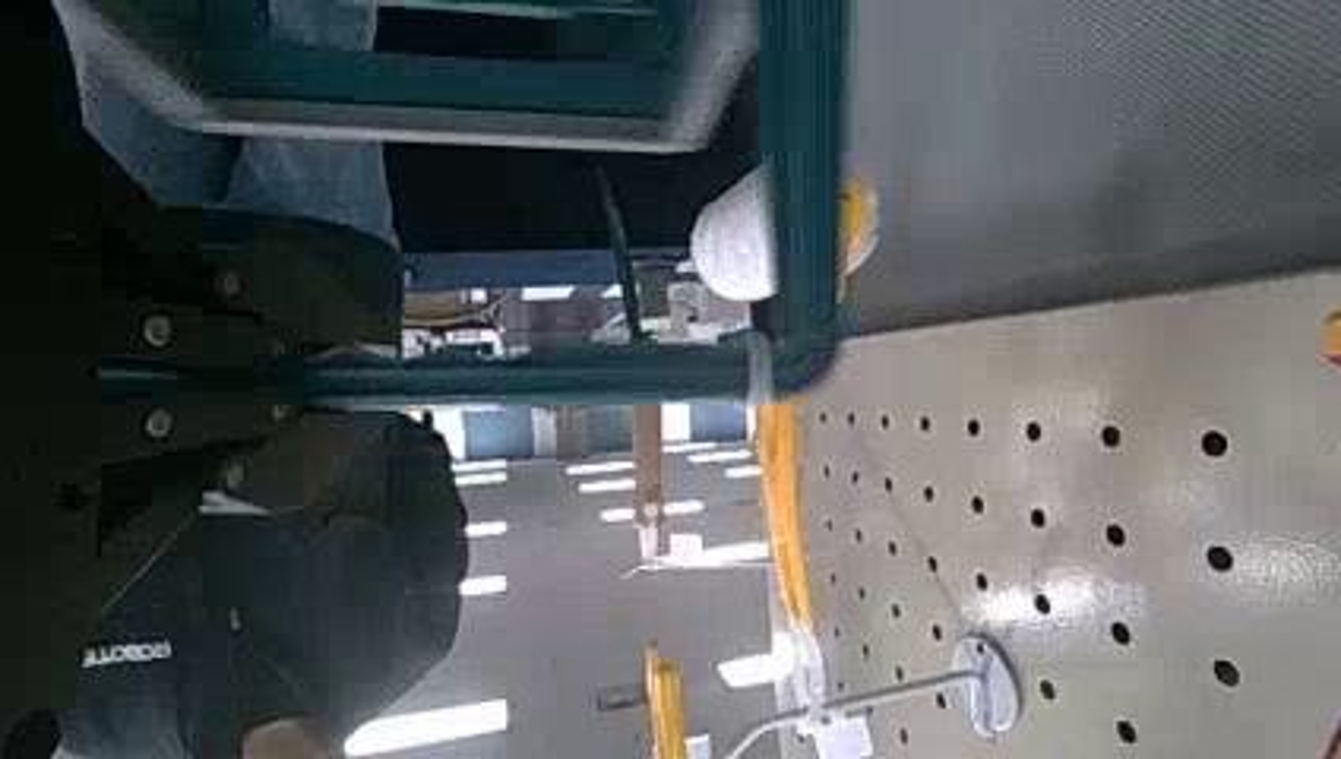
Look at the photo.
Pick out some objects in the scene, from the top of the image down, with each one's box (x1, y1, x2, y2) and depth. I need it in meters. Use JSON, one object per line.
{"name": "white pegboard", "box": [803, 275, 1341, 759], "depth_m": 0.191}
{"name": "yellow handled tool", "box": [756, 398, 816, 629], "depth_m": 0.225}
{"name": "white metal hook", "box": [724, 636, 1022, 759], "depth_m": 0.252}
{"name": "yellow handled tool", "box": [645, 642, 686, 759], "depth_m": 0.382}

